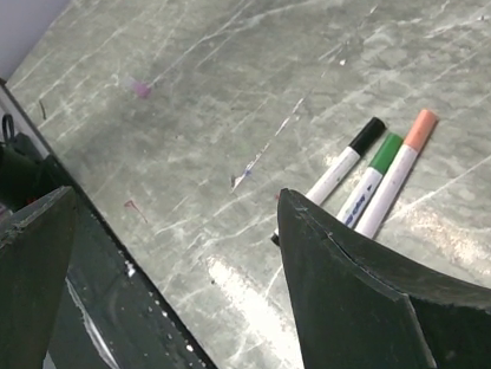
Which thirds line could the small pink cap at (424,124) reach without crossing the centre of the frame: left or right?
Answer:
right
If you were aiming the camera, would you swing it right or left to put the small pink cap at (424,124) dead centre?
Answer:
right
